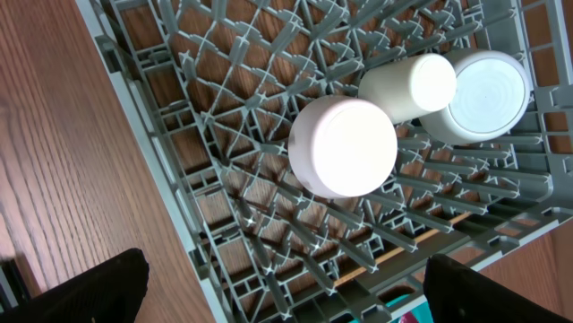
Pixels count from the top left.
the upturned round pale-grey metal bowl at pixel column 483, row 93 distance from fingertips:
13.1 in
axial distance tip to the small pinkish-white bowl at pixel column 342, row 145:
7.7 in
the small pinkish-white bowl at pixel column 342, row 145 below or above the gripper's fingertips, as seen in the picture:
above
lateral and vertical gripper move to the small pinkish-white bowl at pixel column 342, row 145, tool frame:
right: 2.2 in, then down: 1.6 in
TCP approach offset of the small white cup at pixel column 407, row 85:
8.7 in
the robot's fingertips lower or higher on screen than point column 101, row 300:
higher
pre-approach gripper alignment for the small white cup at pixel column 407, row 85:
right: 4.7 in, then up: 0.5 in
